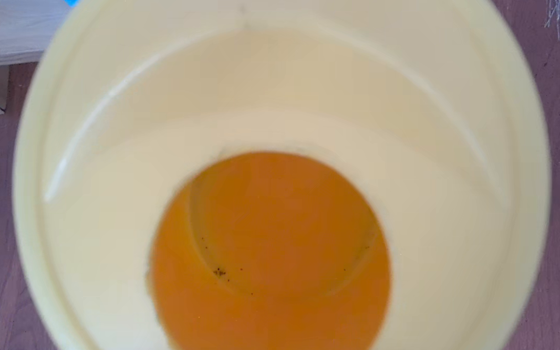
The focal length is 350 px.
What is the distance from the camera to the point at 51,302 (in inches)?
2.50

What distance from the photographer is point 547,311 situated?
252mm

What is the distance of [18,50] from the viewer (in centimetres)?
24.3

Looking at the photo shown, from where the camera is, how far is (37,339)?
0.894 feet

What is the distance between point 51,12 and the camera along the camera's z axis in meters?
0.25

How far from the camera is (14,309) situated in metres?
0.28

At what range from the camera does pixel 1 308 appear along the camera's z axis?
0.28m
